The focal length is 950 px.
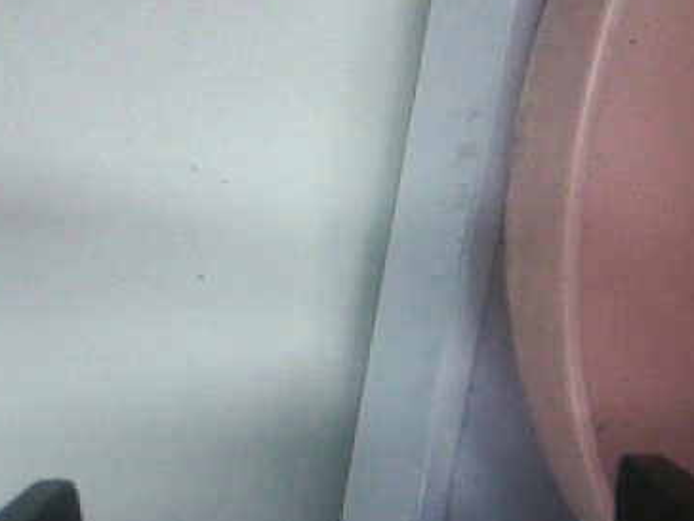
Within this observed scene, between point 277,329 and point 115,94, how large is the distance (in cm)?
6.5

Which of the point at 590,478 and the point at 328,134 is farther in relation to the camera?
the point at 328,134

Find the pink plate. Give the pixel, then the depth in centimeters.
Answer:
[685,243], 19.3 centimeters

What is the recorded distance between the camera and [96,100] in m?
0.192

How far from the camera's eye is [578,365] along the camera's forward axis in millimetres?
156

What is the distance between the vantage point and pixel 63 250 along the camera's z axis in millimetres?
196

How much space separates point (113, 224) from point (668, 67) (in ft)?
0.374

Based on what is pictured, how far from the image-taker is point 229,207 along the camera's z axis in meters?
0.209

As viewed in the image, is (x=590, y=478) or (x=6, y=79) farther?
(x=6, y=79)

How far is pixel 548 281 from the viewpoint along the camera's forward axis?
6.30 inches

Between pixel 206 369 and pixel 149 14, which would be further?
pixel 206 369

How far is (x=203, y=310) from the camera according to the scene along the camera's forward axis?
0.698ft

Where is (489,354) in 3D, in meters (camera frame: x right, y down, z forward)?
(0.029, 0.019, 0.192)

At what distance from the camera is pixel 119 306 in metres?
0.204

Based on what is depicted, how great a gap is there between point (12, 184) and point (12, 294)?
23mm

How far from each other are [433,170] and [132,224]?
0.064 m

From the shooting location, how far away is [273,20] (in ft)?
0.669

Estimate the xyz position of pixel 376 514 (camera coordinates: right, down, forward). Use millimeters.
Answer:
(6, 55, 205)
